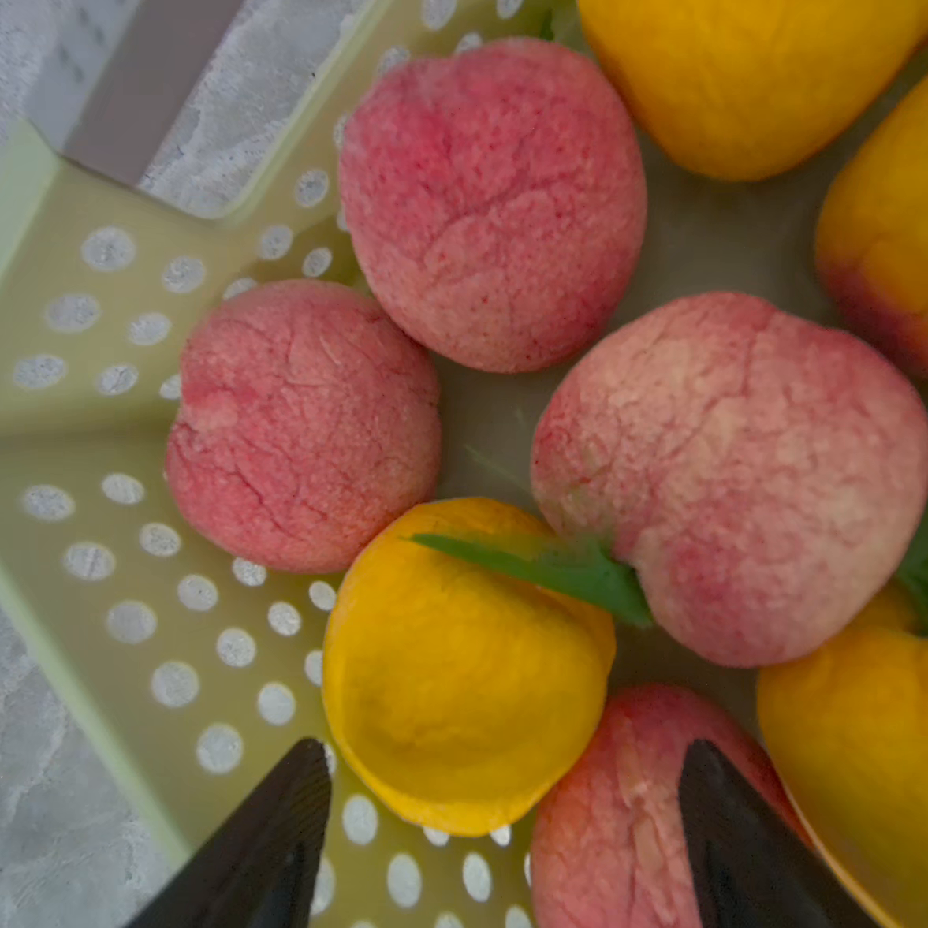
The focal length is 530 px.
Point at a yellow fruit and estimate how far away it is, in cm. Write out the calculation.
Position in the image: (466, 665)
Edges: (356, 562), (572, 766)
Size in the image = sqrt((572 - 356)^2 + (766 - 562)^2) = 297 px
Physical size ≈ 5.8 cm
Depth = focal length * physical size / size in the image = 530 * 5.8 / 297 = 10.4 cm
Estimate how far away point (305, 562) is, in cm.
12.2
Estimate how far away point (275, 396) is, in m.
0.11
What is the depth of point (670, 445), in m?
0.09
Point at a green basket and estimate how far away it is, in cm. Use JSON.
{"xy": [56, 421], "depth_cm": 11.5}
